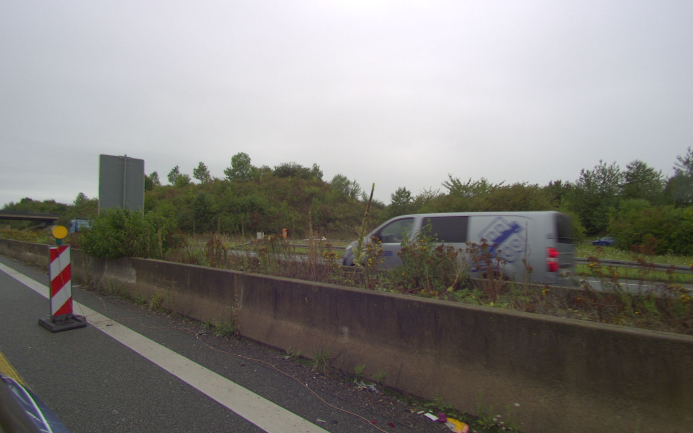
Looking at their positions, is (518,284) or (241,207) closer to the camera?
(518,284)

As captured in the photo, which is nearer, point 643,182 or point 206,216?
point 643,182

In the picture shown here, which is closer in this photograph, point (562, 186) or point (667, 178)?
point (667, 178)

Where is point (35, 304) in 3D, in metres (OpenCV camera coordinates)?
(-6.03, 1.65, 7.14)

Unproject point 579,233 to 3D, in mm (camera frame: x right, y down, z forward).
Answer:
(3790, 267, 6260)

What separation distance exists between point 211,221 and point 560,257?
6909 cm

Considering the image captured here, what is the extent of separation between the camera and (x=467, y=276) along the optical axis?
16.4 ft

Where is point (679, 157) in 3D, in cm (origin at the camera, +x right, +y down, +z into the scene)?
(4215, -730, 4921)

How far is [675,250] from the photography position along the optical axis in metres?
5.46

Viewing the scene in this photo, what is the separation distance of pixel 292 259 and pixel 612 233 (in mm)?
4968

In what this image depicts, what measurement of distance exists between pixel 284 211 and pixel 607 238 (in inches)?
2820

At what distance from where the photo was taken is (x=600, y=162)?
64046mm

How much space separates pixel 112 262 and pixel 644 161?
2788 inches

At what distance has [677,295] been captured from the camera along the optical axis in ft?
11.6

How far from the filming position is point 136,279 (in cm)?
756

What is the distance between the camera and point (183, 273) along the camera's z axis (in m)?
6.12

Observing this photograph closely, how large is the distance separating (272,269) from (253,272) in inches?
13.1

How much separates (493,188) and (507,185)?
4.27ft

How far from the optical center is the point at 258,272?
646 centimetres

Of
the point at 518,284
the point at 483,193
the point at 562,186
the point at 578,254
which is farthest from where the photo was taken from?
the point at 562,186

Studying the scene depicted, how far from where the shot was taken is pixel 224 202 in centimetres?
7233

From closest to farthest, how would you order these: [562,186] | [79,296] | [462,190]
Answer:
[79,296] → [462,190] → [562,186]

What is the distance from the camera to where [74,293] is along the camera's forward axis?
841 cm
